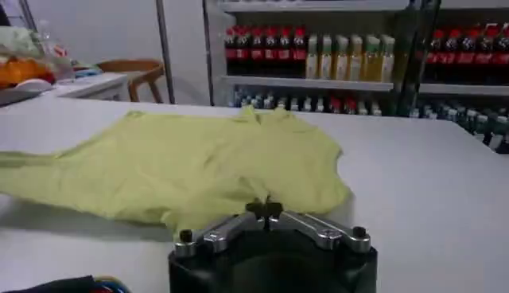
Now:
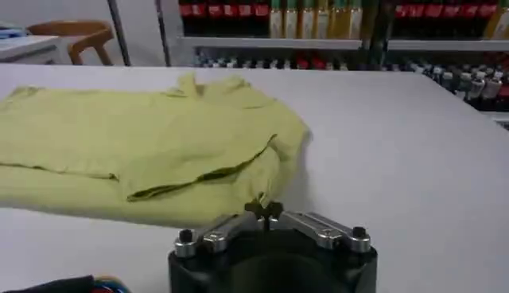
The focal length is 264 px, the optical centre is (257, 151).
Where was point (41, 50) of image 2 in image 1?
[112, 87]
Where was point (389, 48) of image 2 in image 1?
[420, 91]
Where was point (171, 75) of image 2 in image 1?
[225, 114]
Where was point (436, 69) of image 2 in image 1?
[470, 112]
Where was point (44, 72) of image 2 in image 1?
[123, 106]
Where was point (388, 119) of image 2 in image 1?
[419, 162]
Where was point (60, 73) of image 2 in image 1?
[134, 109]
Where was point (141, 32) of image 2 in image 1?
[187, 69]
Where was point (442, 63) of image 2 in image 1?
[476, 106]
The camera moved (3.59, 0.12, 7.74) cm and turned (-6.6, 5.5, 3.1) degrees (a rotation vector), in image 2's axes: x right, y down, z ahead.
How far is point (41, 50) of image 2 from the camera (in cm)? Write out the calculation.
Same point in image 1: (112, 87)
Lens distortion: small
With the camera's turn undone = (112, 87) rotated by (6.6, -5.5, -3.1) degrees = (66, 58)
Parallax in x = 66 - 41 = 25 px
Pixels from centre = 66 - 257 = -191 px
Depth = (focal length × move right - pixels from centre × move ahead) / parallax = (264 × 3.59 - (-191) × 7.74) / 25 = (947.76 - (-1478.34)) / 25 = 2426.1 / 25 = 97.0 cm
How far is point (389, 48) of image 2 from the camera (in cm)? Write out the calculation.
Same point in image 1: (420, 91)
Lens distortion: small
With the camera's turn undone = (420, 91) rotated by (6.6, -5.5, -3.1) degrees = (388, 54)
Parallax in y = 54 - 48 = 6 px, too small to triangulate
Depth by eye ≈ 120.4 cm
